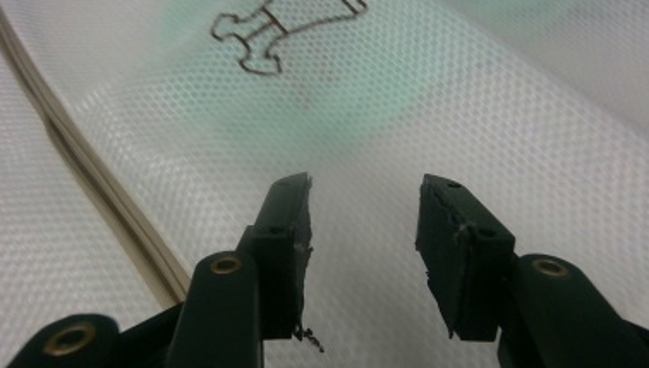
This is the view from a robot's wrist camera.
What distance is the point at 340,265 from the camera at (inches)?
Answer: The depth is 5.8 inches.
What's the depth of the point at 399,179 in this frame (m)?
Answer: The camera is 0.163 metres from the point at 399,179.
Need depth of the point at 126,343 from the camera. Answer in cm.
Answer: Maybe 6.0 centimetres.
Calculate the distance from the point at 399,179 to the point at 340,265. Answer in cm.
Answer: My estimate is 4.6 centimetres.
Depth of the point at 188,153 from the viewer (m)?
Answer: Somewhere near 0.171 metres.
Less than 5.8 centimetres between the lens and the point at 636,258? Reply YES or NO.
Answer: NO
